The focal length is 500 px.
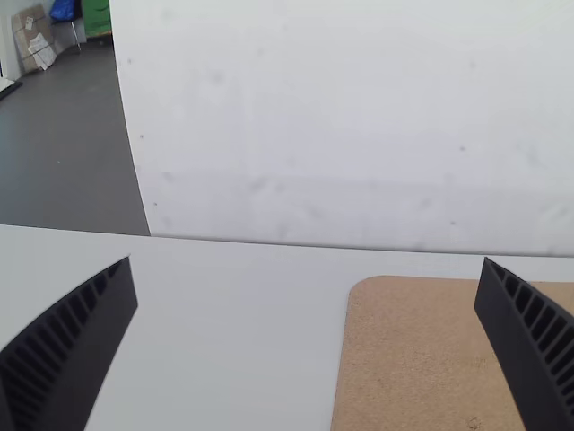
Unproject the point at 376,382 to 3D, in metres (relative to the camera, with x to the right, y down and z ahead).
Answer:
(0.059, 0.138, 0.413)

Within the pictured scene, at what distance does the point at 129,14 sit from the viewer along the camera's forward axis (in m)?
0.69

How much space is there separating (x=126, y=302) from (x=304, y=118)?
2.219 ft

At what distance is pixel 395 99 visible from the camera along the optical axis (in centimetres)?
73.1

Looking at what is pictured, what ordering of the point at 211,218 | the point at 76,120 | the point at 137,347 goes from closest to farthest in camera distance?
1. the point at 137,347
2. the point at 211,218
3. the point at 76,120

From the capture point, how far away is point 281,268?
0.55 metres

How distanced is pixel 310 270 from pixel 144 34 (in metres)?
0.48

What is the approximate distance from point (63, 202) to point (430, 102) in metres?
1.82

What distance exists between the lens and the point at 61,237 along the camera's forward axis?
0.61m

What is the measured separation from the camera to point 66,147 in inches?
96.44

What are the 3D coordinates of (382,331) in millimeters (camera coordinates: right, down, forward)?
(70, 103, 462)

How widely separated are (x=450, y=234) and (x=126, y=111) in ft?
2.05

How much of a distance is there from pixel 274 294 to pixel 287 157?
1.182 feet

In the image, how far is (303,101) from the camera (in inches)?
29.81

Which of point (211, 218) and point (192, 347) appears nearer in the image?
point (192, 347)

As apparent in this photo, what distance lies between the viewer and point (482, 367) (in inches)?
16.30

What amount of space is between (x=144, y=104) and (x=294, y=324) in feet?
1.70

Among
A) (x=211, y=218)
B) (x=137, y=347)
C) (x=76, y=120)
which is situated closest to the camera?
(x=137, y=347)

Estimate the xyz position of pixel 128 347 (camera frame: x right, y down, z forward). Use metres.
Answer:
(-0.181, 0.123, 0.453)

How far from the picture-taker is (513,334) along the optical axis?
10.8 centimetres

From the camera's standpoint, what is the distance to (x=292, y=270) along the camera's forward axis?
21.43 inches

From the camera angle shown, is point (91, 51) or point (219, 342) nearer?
point (219, 342)

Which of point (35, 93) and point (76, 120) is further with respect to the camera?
point (35, 93)
